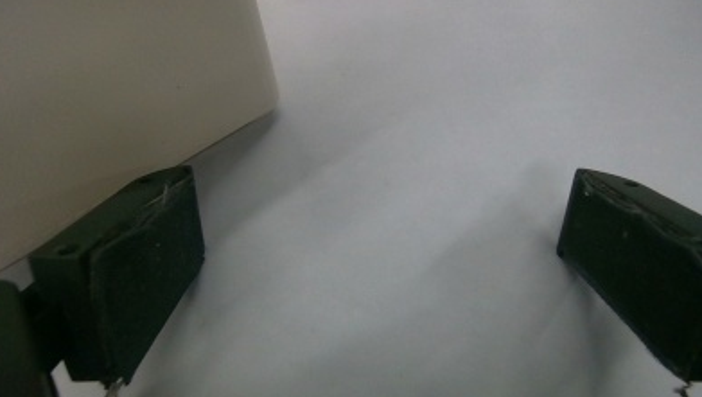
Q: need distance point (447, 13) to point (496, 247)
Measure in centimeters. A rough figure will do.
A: They're about 8 centimeters apart.
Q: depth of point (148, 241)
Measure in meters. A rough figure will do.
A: That's 0.07 meters.
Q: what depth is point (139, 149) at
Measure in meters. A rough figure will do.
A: 0.09 meters, roughly.
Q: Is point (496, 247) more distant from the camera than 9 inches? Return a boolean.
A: False
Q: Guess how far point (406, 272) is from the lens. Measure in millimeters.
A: About 97 millimeters.
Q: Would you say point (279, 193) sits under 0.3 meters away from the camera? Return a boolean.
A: True
